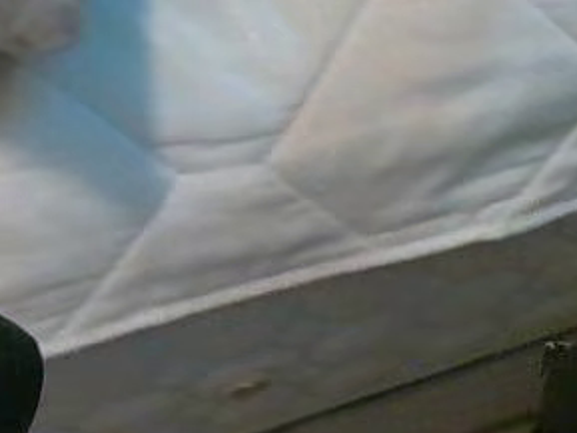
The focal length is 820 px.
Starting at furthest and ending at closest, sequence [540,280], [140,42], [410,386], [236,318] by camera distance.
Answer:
[410,386] → [540,280] → [236,318] → [140,42]

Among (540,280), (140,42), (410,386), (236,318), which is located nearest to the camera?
(140,42)

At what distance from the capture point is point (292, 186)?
0.343 m

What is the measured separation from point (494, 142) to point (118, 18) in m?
0.165

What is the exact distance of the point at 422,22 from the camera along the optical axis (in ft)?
1.129

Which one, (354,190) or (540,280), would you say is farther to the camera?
(540,280)

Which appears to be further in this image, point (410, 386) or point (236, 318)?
point (410, 386)

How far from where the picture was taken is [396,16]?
0.342 m

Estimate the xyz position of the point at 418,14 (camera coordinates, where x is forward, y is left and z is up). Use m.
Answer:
(0.344, -0.051, 0.080)

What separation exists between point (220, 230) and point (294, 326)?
8.8 centimetres

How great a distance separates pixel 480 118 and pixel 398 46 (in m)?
0.047

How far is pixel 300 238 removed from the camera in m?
0.356

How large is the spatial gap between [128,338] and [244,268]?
5.9 cm

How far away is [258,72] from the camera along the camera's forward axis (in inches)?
13.10

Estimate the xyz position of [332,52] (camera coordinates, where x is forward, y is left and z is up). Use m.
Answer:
(0.338, -0.017, 0.065)

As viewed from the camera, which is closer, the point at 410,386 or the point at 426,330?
the point at 426,330

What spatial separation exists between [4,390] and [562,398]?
0.063 metres

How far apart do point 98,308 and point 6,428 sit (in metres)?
0.253

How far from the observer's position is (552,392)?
100mm

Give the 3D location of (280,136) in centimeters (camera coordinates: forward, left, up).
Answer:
(33.6, 0.3, 3.2)

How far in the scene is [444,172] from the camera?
1.190ft

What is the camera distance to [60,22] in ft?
0.798

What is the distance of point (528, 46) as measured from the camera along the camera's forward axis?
0.353 m
